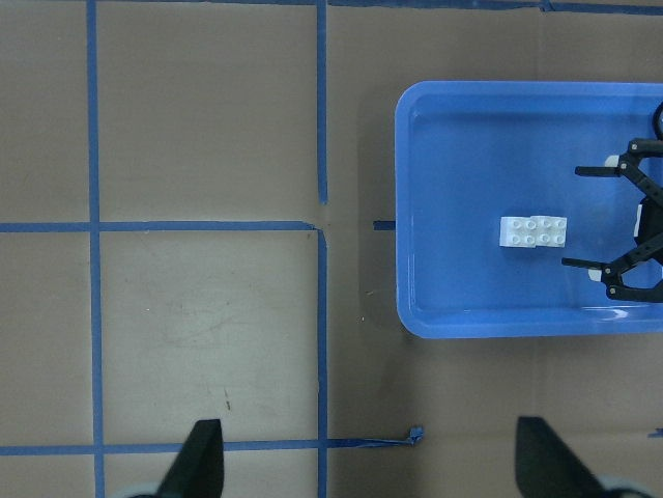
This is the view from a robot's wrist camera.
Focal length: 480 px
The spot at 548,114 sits 53.0 cm from the camera.
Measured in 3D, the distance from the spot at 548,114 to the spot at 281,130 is 29.4 cm.
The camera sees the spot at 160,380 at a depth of 51.8 cm.
